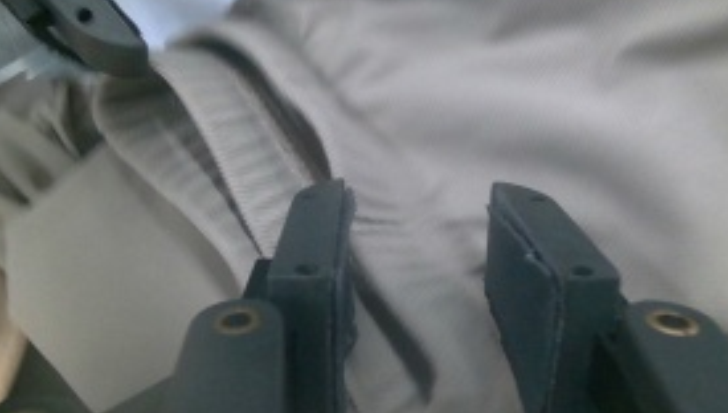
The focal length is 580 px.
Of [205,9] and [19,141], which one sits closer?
[205,9]

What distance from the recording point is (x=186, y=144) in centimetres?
15.8

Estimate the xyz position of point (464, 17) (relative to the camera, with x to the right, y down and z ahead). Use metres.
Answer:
(0.029, -0.055, 0.166)

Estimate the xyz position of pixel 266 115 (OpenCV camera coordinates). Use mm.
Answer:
(-26, -24, 153)

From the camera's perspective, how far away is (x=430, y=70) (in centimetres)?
16.1

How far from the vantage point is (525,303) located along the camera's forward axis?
0.266 ft

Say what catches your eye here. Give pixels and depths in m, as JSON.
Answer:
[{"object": "ribbed waistband", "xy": [244, 157], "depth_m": 0.139}]

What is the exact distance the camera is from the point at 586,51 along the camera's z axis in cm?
15.3

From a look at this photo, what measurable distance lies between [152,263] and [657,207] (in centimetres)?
12.4

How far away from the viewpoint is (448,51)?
0.163 m

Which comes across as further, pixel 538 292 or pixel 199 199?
pixel 199 199

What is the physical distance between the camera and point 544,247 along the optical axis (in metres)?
0.078

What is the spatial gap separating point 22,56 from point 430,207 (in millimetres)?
1456

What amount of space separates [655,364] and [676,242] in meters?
0.064

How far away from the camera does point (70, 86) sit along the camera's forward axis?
11.66 inches

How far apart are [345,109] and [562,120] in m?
0.057

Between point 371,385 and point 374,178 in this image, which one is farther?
point 374,178

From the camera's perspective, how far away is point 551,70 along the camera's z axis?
0.501 feet
